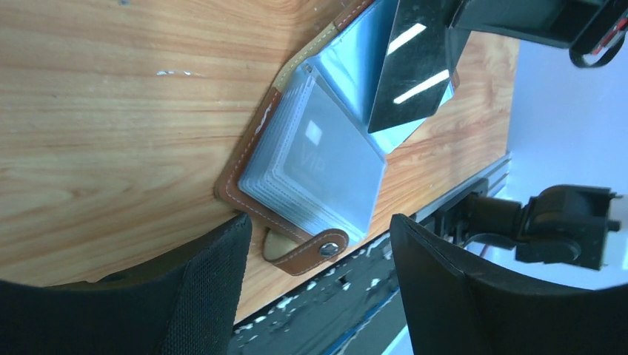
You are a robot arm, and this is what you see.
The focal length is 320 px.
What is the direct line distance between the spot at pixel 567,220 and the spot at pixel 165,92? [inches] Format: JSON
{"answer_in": 15.0}
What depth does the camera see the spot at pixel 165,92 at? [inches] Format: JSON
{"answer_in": 4.5}
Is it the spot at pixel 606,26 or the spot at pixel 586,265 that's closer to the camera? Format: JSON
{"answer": "spot at pixel 606,26"}
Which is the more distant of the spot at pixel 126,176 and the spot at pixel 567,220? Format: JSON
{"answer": "spot at pixel 567,220"}
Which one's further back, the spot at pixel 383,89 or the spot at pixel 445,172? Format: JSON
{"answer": "spot at pixel 445,172"}
